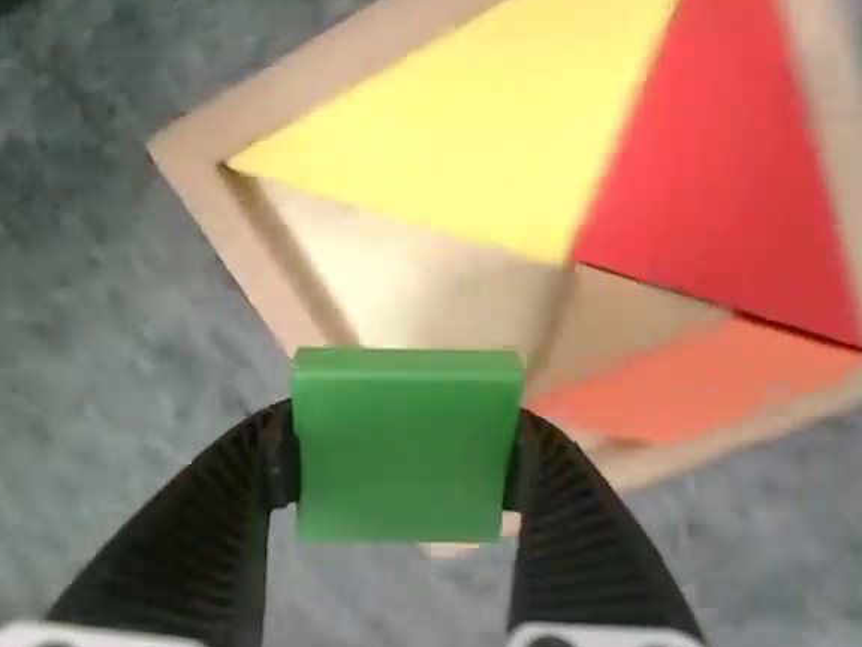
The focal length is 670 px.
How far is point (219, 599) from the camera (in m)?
0.083
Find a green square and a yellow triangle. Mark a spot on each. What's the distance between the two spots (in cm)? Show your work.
Green square: at (404, 432), depth ≈ 11.8 cm
Yellow triangle: at (481, 140), depth ≈ 12.9 cm
Offset in the image plane ≈ 5.6 cm
Depth offset = 12.9 − 11.8 = 1.1 cm
Distance = √(offset in the image plane² + depth offset²) = √(5.6² + 1.1²) = 5.7 cm
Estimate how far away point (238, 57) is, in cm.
13.1
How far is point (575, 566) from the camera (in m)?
0.089
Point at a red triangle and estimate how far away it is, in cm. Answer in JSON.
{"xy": [710, 211], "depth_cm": 13.2}
